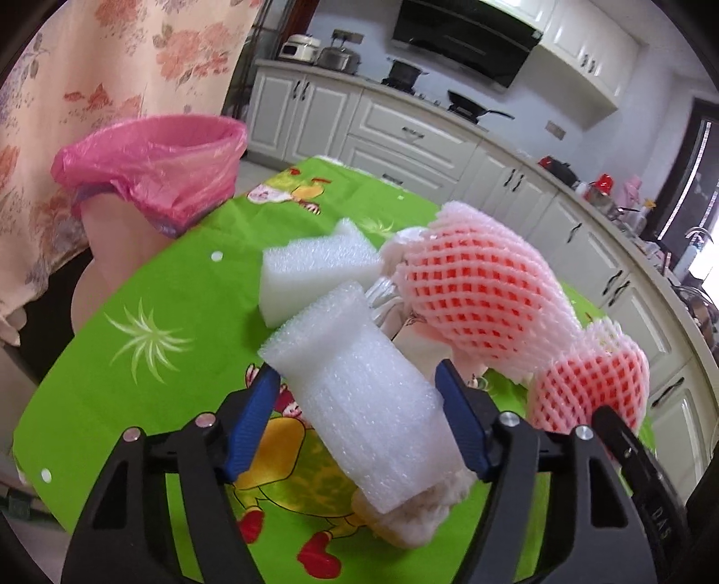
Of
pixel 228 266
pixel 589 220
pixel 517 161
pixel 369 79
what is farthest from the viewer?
pixel 369 79

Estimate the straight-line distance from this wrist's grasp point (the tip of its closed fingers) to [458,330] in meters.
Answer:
0.06

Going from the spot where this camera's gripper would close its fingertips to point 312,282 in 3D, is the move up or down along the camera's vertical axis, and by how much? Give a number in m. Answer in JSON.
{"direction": "up", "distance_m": 0.043}

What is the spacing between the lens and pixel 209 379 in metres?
0.15

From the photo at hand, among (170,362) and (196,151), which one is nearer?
(170,362)

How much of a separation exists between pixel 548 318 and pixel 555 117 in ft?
7.65

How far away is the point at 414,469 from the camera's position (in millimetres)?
101

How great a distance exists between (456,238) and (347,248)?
7.8 centimetres

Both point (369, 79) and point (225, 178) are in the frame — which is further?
point (369, 79)

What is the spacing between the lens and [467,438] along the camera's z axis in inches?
3.09

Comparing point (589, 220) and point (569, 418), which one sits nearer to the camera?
point (569, 418)

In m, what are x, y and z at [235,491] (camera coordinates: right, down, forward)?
(-0.065, 0.104, 0.110)

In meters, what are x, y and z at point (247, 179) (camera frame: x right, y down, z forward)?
(-0.723, -0.764, 1.598)

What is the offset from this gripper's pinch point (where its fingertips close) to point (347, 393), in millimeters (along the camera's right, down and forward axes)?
(-4, 6, -19)

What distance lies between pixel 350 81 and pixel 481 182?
987 millimetres

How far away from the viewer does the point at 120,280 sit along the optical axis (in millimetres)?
232

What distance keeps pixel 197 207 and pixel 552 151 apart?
2.38 m

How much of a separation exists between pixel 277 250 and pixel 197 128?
1.044ft

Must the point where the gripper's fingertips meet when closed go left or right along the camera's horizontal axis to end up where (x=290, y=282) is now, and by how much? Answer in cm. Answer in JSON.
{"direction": "left", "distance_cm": 4.0}

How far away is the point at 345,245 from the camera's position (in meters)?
0.20

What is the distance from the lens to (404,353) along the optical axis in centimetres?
17.0

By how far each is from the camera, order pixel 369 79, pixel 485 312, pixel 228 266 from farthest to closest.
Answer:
1. pixel 369 79
2. pixel 228 266
3. pixel 485 312

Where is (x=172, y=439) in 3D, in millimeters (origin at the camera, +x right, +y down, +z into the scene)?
(-59, 46, 65)

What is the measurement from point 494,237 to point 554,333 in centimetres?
6.4

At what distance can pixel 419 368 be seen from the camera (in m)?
0.17

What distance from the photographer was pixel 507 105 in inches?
57.73

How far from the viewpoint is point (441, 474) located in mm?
102
